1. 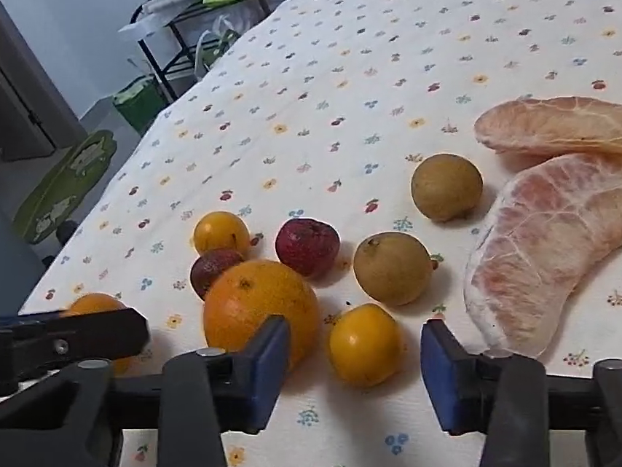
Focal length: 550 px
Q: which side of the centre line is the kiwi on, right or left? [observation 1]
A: right
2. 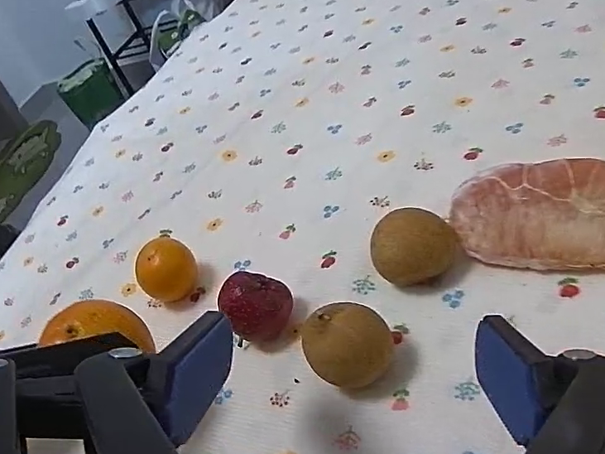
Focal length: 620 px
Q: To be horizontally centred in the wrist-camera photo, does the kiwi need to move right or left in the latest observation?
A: left
